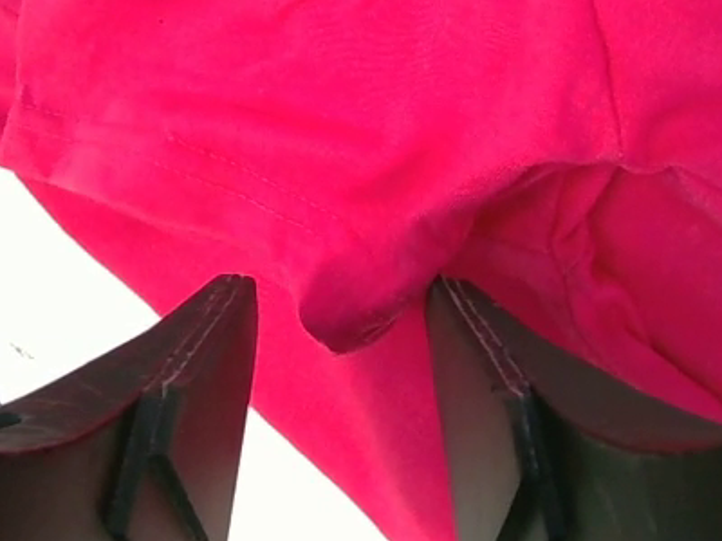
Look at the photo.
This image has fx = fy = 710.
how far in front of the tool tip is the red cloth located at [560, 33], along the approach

About 2.3 cm, forward only.

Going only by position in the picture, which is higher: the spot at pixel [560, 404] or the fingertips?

The fingertips are higher in the picture.

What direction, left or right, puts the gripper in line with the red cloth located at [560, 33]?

The red cloth located at [560, 33]? right.

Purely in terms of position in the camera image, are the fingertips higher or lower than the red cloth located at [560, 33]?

The fingertips are lower in the camera image.

